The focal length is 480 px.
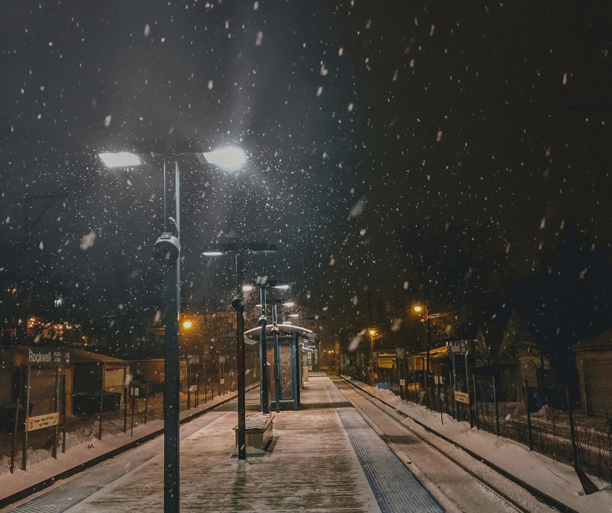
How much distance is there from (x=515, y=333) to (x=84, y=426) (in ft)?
74.4

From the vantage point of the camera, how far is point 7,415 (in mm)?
18172

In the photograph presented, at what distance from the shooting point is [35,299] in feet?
136

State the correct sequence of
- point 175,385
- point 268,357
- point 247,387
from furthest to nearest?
1. point 247,387
2. point 268,357
3. point 175,385

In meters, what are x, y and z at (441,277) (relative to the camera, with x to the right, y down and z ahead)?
(12.08, 1.83, 43.34)

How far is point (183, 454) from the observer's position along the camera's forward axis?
12656 mm

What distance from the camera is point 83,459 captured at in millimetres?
12172

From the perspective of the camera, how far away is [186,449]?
43.9 feet

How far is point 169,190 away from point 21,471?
8.17 metres

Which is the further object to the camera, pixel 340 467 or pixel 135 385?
pixel 135 385

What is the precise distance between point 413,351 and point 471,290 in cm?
986

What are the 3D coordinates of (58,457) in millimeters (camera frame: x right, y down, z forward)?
(-6246, 5080, 12219)

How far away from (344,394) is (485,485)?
30526mm

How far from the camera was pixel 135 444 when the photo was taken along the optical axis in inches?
594

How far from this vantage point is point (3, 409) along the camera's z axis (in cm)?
1827

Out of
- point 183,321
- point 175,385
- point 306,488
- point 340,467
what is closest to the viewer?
point 175,385

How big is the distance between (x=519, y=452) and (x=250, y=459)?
6.42 metres

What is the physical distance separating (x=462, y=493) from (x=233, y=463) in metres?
5.13

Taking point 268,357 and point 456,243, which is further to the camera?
point 456,243

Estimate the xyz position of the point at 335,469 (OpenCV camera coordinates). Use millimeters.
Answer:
(637, 4582, 10414)

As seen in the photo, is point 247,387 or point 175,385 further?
point 247,387

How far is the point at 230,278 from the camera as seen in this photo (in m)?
60.0

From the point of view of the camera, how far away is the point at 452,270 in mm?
43000
